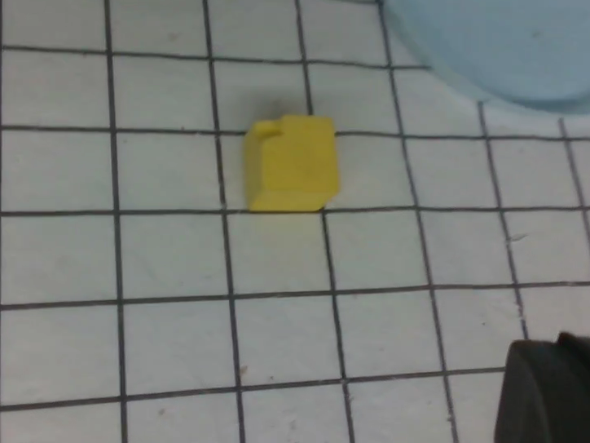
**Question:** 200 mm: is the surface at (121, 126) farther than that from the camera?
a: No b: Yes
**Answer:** b

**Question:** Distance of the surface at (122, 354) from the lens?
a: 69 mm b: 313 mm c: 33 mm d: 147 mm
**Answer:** b

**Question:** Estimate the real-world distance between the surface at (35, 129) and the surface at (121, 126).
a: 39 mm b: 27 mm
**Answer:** a

